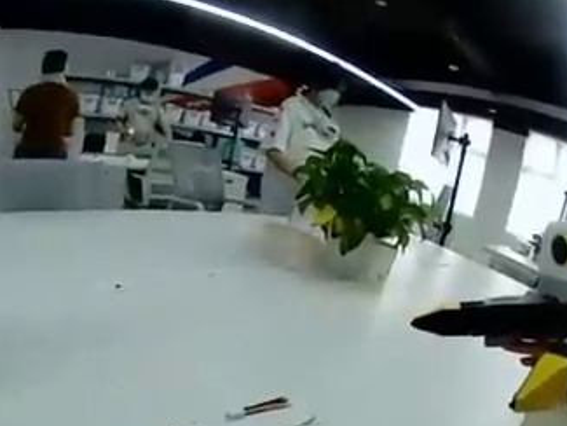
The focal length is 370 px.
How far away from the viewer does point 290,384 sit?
1.364 ft

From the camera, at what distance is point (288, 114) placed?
1.776m

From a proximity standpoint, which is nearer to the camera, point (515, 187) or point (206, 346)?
point (206, 346)

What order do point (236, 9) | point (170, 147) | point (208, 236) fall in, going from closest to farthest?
point (208, 236) < point (170, 147) < point (236, 9)

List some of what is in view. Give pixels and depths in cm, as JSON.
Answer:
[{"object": "white table", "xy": [42, 365], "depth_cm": 32.4}, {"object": "potted plant", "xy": [360, 201], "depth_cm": 85.3}]

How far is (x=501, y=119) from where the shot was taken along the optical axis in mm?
4793

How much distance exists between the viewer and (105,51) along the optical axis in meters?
4.679

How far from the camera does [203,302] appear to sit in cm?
59.8

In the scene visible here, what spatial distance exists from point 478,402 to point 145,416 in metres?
0.471

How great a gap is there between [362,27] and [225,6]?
5.285 feet

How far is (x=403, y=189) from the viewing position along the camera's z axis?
82.4cm

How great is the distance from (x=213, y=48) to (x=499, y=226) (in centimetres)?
499.0

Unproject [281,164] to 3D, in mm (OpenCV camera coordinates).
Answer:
(-6, -221, 1687)

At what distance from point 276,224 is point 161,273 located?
782mm

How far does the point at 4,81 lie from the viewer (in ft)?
11.752

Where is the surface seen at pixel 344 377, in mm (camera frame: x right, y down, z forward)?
(86, 217, 456)

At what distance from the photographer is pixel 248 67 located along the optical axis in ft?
18.441

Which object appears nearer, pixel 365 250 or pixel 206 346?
pixel 206 346
